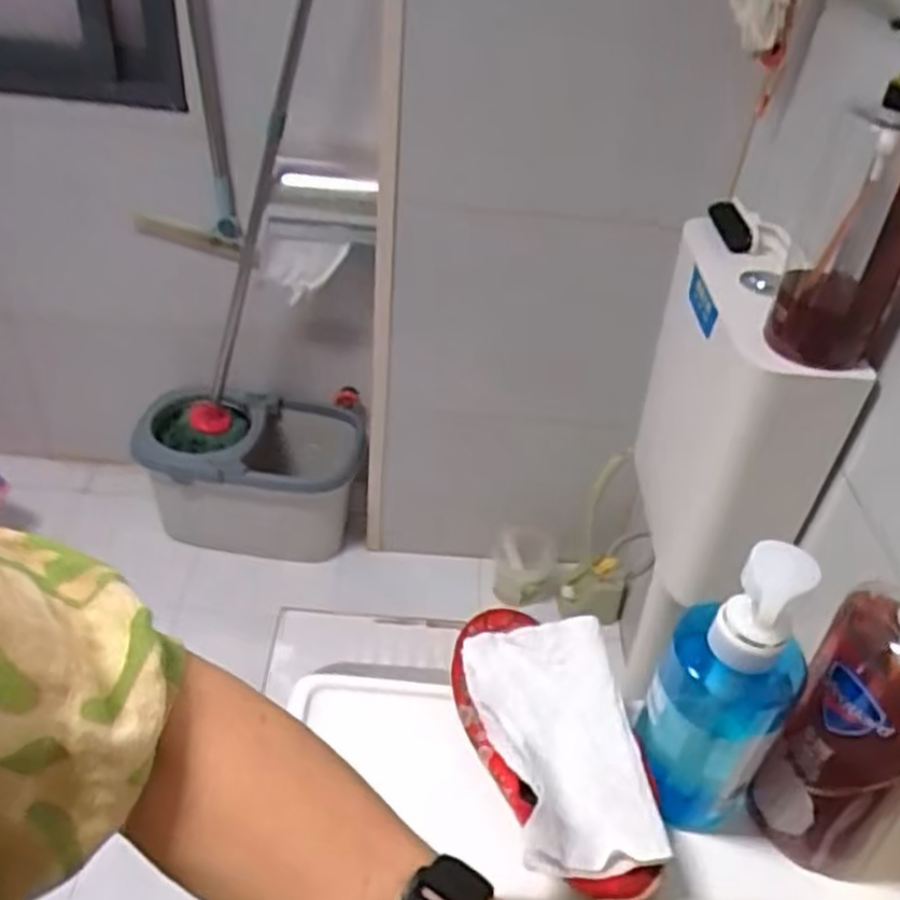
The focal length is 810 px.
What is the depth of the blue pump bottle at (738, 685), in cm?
43.0
